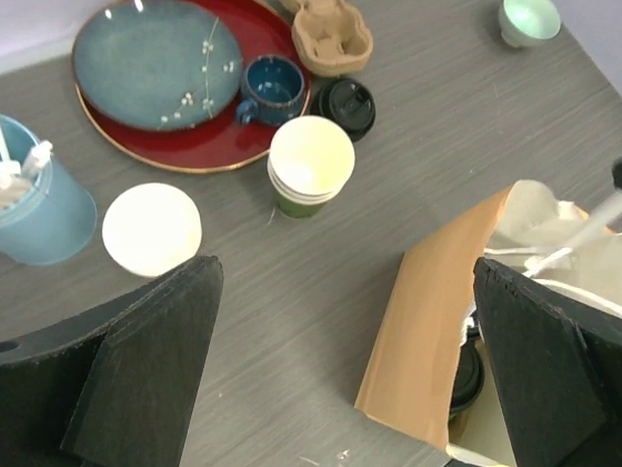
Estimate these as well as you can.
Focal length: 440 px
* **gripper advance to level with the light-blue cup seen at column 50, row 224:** 18.0 cm
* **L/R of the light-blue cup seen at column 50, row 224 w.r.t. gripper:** Left
